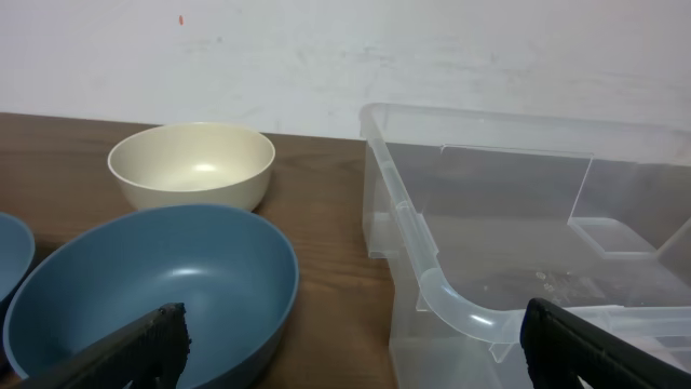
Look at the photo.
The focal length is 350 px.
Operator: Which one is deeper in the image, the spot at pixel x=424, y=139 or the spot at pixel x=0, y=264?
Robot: the spot at pixel x=424, y=139
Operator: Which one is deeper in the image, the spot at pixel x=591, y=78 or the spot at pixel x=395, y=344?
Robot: the spot at pixel x=591, y=78
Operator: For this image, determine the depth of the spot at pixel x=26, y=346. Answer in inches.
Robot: 7.3 inches
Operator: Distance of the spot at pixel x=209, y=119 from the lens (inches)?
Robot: 22.6 inches
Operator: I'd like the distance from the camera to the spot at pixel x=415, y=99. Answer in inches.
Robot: 22.2 inches
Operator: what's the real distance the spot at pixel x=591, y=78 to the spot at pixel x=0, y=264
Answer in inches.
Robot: 29.5 inches
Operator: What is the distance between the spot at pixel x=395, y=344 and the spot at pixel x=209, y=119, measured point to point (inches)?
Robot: 18.5 inches
